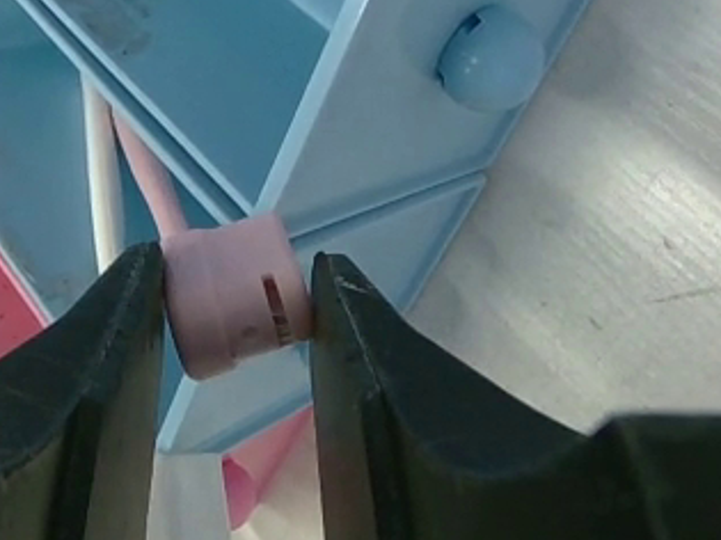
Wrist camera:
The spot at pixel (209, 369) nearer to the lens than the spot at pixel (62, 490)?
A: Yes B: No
B
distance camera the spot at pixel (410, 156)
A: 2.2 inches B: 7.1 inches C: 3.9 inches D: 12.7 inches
B
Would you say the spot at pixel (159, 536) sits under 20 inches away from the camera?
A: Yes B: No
A
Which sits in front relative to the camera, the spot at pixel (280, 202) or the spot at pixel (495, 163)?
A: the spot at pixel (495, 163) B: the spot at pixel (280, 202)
B
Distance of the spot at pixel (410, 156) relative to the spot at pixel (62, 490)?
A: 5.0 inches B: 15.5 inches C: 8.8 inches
A
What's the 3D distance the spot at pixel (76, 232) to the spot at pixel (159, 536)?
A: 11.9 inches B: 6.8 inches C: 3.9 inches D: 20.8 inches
C
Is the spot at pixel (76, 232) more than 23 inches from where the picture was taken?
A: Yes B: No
B
